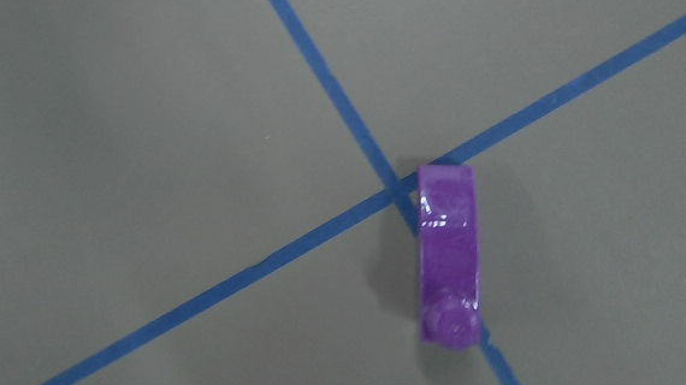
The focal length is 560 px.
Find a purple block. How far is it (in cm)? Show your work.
Pixel: (450, 321)
Edges: (448, 166), (451, 347)
Size in the image = √((451 − 448)² + (347 − 166)²) = 181 px
Physical size ≈ 9.4 cm
Distance = focal length × physical size / size in the image = 560 × 9.4 / 181 = 29.1 cm
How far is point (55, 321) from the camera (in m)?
0.351
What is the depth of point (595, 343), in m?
0.322
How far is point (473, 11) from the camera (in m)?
0.342
